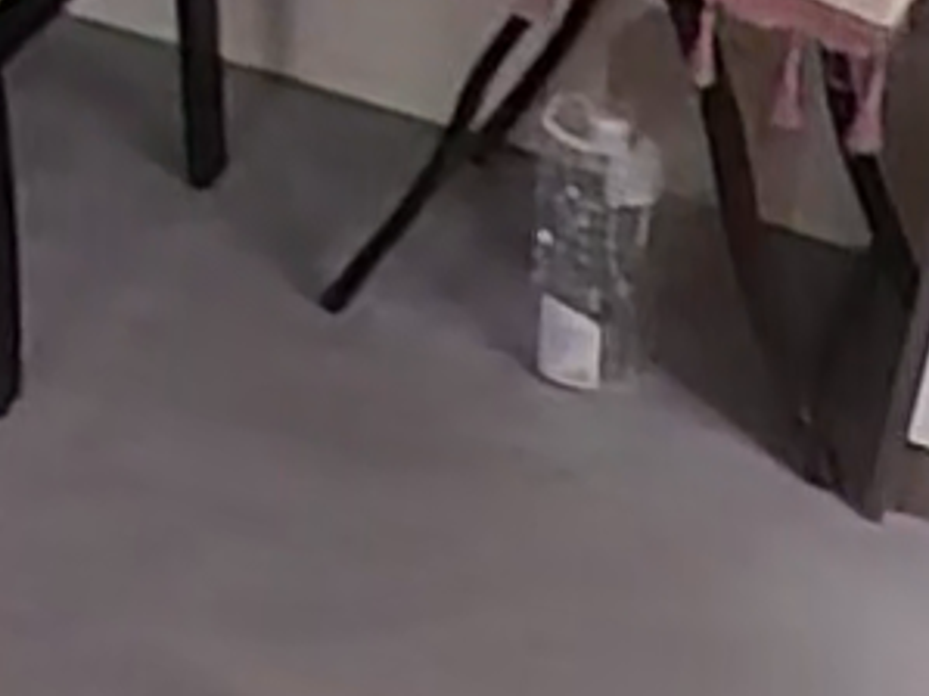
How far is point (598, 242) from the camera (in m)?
1.796
